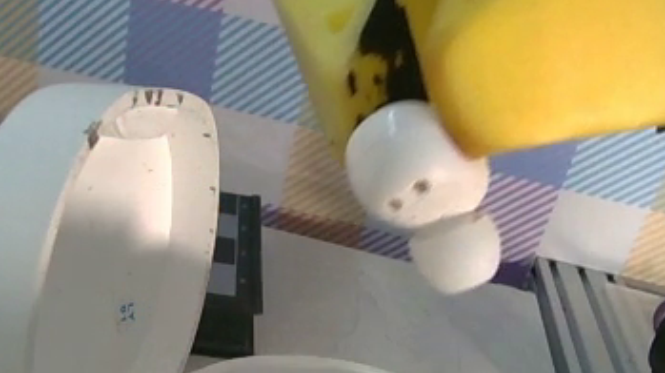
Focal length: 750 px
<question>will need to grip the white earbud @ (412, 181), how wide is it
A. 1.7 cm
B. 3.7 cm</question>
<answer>A</answer>
